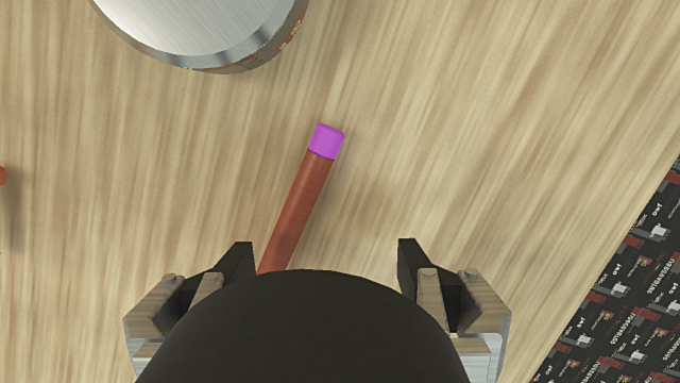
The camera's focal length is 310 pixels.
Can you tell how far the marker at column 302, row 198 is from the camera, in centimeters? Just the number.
15.0
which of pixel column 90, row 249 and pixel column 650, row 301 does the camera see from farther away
pixel column 650, row 301
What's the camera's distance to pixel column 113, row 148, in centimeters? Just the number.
15.8
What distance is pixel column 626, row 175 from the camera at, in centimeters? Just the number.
16.2
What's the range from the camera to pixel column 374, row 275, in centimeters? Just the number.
17.9
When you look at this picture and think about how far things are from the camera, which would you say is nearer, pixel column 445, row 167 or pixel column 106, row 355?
pixel column 445, row 167
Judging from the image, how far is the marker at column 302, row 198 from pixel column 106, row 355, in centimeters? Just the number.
17.1
